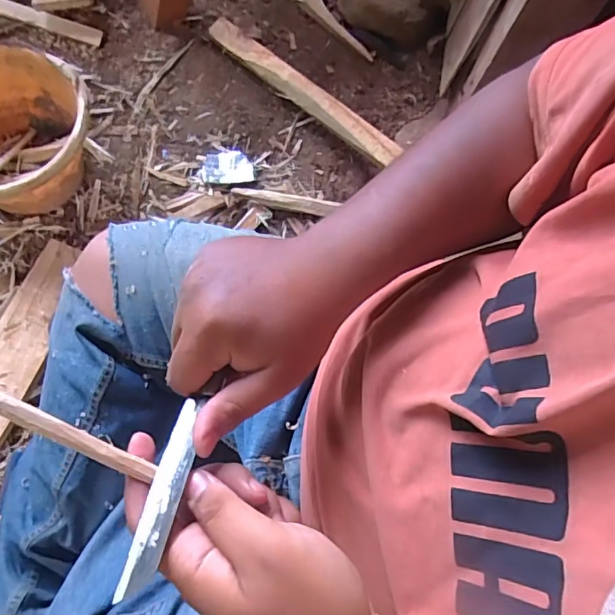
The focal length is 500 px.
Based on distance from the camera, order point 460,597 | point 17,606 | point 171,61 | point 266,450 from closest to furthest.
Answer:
point 460,597, point 266,450, point 17,606, point 171,61

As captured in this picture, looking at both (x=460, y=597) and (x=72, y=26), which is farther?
(x=72, y=26)

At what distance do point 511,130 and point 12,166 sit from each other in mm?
823

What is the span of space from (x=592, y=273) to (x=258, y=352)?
0.560 ft

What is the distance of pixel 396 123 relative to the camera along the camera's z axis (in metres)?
0.92

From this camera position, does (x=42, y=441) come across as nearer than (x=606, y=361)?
No

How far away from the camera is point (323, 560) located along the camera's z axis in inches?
9.10

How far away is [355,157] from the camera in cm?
88.5

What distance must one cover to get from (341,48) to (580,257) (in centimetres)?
83.3

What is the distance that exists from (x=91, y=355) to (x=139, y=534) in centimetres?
32.8

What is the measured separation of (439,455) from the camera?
0.965ft

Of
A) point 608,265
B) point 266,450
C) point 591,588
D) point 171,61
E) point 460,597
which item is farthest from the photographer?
point 171,61

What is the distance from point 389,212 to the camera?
33.7 cm

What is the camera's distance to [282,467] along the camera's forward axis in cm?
45.5

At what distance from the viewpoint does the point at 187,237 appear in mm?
548

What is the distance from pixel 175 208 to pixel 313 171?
244mm

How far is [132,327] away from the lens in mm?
530

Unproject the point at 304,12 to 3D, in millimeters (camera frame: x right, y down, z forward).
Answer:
(-9, -559, 987)

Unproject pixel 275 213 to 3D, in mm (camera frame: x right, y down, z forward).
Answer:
(-56, -158, 856)

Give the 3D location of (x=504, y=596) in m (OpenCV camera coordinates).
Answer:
(0.099, 0.146, 0.255)

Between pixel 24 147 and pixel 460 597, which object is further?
pixel 24 147

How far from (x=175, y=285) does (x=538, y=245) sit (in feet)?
1.17

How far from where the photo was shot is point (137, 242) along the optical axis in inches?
21.71
